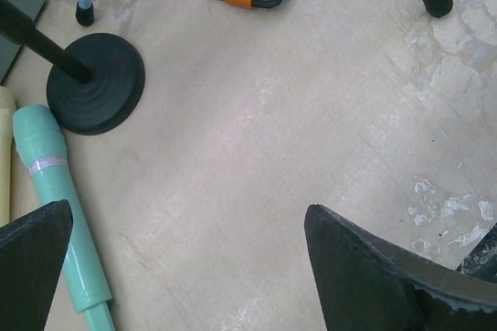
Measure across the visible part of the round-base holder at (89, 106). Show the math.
True size ≈ 10.7 cm
Opposite edges: (66, 128), (125, 40)
Apparent size = √((125 - 66)² + (128 - 40)²) = 106 px
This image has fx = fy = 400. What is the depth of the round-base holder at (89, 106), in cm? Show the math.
Depth = focal length × true size / apparent size = 400 × 10.7 / 106 = 40.4 cm
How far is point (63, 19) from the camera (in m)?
0.45
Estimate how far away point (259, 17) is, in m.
0.38
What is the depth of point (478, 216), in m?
0.28
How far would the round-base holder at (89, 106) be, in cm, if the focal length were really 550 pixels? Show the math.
Depth = focal length × true size / apparent size = 550 × 10.7 / 106 = 55.5 cm
